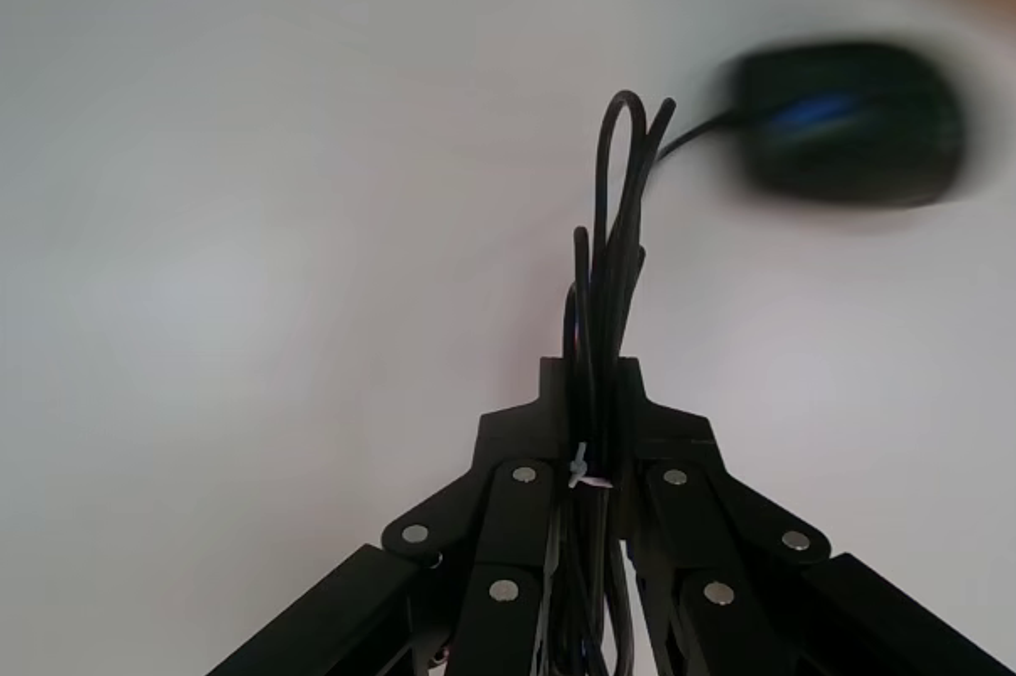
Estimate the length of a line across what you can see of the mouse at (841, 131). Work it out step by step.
True size ≈ 5.5 cm
Edges: (838, 203), (846, 40)
Size in the image = √((846 − 838)² + (203 − 40)²) = 163 px
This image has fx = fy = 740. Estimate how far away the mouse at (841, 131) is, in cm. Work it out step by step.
Depth = focal length × true size / size in the image = 740 × 5.5 / 163 = 25.0 cm
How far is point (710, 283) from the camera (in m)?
0.255
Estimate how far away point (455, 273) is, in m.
0.229
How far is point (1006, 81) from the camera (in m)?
0.305
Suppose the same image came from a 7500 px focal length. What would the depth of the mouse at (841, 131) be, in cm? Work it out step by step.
Depth = focal length × true size / size in the image = 7500 × 5.5 / 163 = 253.1 cm
